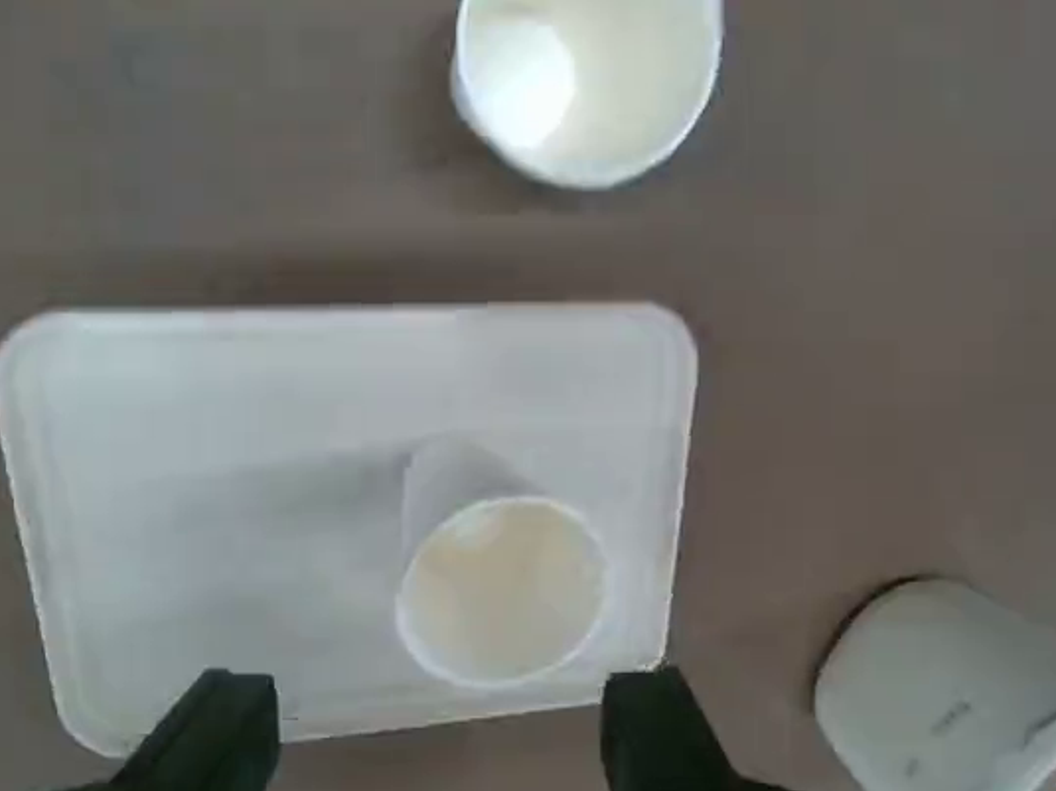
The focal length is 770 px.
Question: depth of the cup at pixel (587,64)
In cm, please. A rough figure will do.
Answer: 30

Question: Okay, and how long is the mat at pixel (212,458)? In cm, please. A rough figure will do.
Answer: 31

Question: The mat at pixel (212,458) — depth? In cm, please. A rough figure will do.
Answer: 33

